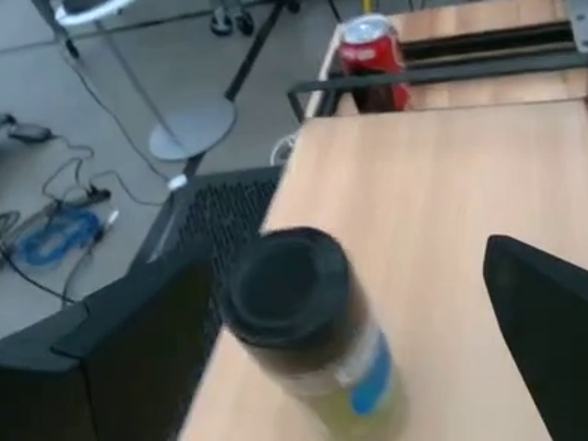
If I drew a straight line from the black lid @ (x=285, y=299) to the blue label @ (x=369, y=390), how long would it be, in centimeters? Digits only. 6.0
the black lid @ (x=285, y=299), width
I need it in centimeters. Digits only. 4.0
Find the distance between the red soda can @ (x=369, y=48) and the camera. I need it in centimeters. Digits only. 49.5
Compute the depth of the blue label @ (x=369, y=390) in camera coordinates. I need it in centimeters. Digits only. 17.9
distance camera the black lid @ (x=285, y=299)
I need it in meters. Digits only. 0.148
